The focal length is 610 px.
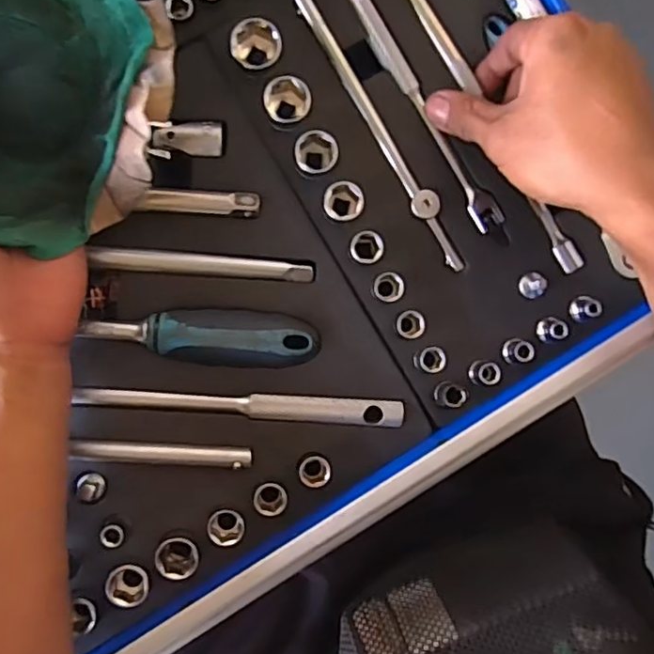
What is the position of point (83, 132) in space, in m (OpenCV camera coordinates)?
(-0.129, -0.103, 0.323)

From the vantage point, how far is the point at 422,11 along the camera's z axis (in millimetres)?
394

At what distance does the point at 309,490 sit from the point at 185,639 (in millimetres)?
108

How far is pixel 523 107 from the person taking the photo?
33.4cm

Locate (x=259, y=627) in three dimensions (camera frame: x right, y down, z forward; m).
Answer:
(-0.045, 0.202, 0.401)

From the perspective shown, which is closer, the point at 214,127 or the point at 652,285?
the point at 652,285

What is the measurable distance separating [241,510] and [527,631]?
18.1 cm

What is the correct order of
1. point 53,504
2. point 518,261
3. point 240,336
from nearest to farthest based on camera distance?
point 53,504 → point 240,336 → point 518,261

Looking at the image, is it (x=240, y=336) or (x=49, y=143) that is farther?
(x=240, y=336)

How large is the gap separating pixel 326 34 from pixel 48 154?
0.181m

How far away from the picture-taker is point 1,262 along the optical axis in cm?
30.9

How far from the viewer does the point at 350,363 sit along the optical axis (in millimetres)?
384

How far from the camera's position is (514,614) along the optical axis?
1.195 feet

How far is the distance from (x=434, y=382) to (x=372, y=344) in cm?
4.5

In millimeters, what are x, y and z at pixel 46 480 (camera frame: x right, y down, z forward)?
(-148, 81, 312)

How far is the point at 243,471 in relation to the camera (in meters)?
0.367

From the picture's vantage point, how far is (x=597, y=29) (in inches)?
12.71

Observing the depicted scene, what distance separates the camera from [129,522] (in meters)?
0.364

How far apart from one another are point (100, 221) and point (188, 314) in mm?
73

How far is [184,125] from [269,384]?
16.5 centimetres

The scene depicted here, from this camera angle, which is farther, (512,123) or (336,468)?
(336,468)

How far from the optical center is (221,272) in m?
0.373

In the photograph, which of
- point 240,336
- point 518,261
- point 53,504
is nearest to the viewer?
point 53,504
